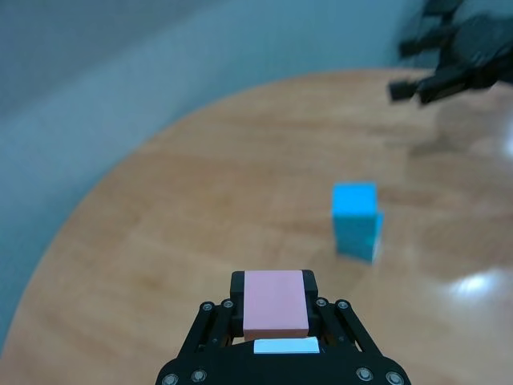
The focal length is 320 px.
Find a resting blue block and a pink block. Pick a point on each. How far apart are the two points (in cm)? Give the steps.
Resting blue block: at (357, 216), depth ≈ 21.9 cm
Pink block: at (275, 302), depth ≈ 14.2 cm
Offset in the image plane ≈ 7.1 cm
Depth offset = 21.9 - 14.2 = 7.7 cm
Straight-line distance = √(offset in the image plane² + depth offset²) = √(7.1² + 7.7²) = 10.5 cm
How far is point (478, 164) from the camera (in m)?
0.297
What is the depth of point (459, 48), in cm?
26.0
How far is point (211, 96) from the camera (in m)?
0.538
